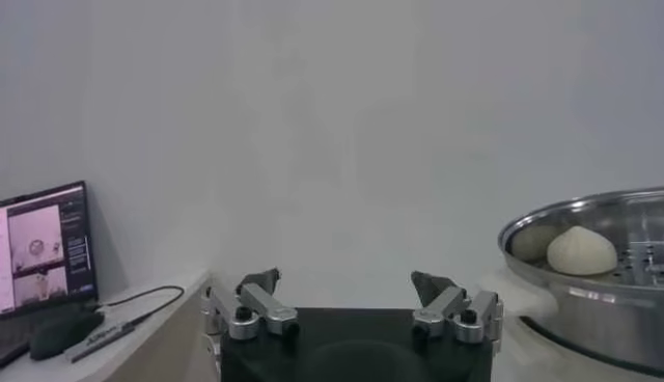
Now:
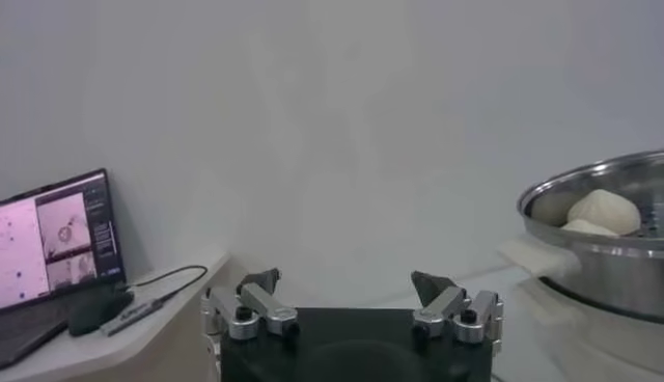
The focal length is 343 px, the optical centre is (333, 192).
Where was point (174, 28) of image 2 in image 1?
[165, 44]
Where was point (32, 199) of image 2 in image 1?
[4, 210]
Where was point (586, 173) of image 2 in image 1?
[565, 209]
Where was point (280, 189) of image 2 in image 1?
[264, 210]
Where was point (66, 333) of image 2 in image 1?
[27, 357]
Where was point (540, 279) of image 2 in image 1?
[519, 318]
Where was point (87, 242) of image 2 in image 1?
[60, 256]
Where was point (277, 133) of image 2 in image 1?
[263, 153]
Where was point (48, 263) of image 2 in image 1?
[15, 277]
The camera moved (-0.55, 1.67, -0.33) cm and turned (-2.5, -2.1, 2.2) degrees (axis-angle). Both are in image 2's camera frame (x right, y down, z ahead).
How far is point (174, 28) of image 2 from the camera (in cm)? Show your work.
In image 1: (165, 44)
Lens distortion: small
Without the rotation = (165, 44) rotated by (2.5, 2.1, -2.2) degrees = (171, 35)
Parallax in y = 35 - 28 = 7 px, too small to triangulate
Depth ≈ 69.4 cm
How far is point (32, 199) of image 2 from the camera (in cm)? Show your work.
In image 1: (4, 210)
Lens distortion: small
Without the rotation = (4, 210) rotated by (2.5, 2.1, -2.2) degrees = (29, 207)
Parallax in y = 207 - 199 = 8 px, too small to triangulate
Depth ≈ 77.2 cm
